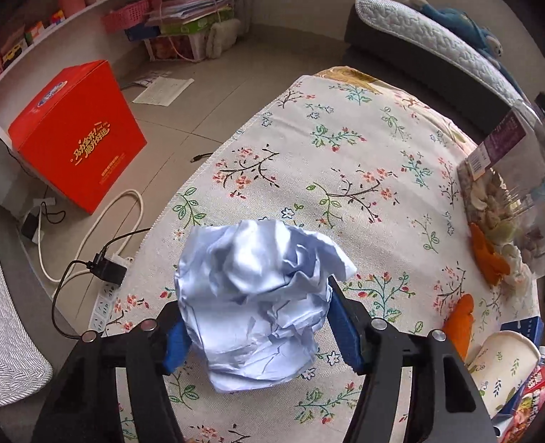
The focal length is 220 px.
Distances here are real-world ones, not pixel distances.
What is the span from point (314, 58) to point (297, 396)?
3.377ft

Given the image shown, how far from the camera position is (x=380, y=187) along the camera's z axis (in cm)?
16.4

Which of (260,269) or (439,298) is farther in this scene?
(439,298)

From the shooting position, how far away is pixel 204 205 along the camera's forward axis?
153mm

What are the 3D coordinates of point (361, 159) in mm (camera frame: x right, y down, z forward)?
(77, -54, 174)

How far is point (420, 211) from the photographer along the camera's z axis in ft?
0.519

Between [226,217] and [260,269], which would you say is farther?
[226,217]

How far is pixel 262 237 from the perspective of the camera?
0.079 metres

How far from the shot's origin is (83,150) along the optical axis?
32.6 centimetres

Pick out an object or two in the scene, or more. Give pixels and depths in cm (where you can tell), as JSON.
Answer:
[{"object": "red box", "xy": [79, 133]}, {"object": "floral tablecloth", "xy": [339, 162], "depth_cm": 17.2}, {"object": "power strip", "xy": [104, 301], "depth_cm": 32.7}]

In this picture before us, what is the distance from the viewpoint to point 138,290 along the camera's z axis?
0.124 metres

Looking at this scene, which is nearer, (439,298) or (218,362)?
(218,362)

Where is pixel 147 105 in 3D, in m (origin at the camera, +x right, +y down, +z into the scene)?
(-0.419, -0.399, 0.583)

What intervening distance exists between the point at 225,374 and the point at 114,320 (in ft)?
0.325

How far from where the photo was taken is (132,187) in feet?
1.487

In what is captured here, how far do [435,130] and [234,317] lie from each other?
27.9 centimetres

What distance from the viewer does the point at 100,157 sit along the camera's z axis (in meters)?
0.382

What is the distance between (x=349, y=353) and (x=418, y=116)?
0.847 ft
